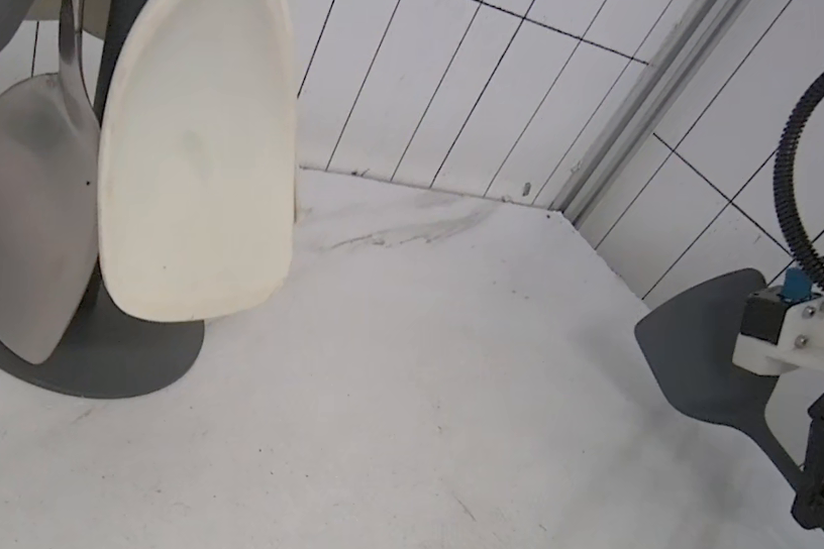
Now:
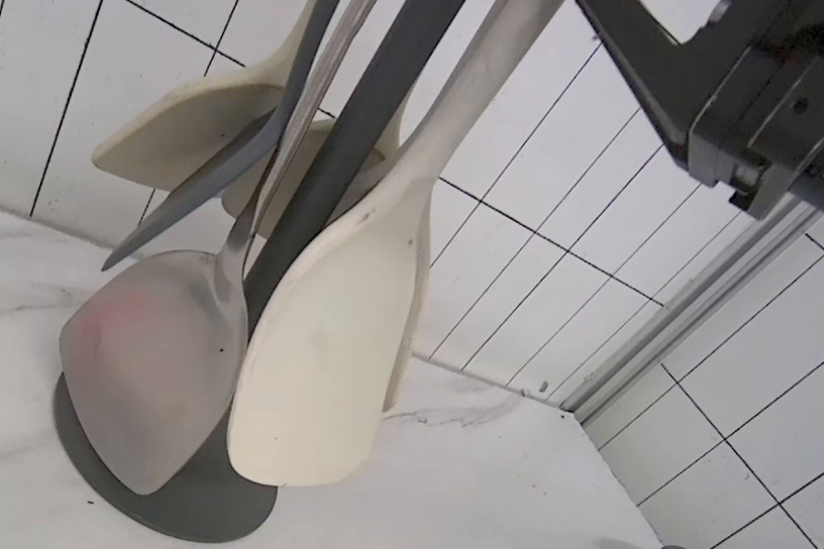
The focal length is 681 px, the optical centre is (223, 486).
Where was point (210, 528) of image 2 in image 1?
[127, 383]
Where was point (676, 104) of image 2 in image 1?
moved
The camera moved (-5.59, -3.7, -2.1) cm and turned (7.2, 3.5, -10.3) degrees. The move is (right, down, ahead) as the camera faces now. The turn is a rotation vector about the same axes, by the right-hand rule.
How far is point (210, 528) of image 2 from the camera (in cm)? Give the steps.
In image 1: (127, 383)
Lens distortion: small
With the camera's turn undone = (127, 383) rotated by (-7.2, -3.5, 10.3) degrees = (98, 449)
Parallax in x = 98 - 210 = -112 px
Pixels from centre = 98 - 223 = -125 px
Depth = (focal length * move right - pixels from centre * move ahead) / parallax = (681 * (-5.59) - (-125) * (-2.1)) / (-112) = (-3806.79 - 262.5) / (-112) = -4069.29 / (-112) = 36.3 cm
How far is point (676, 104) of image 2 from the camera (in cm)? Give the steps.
In image 1: it moved, so can't triangulate
Depth by eye: about 18.3 cm
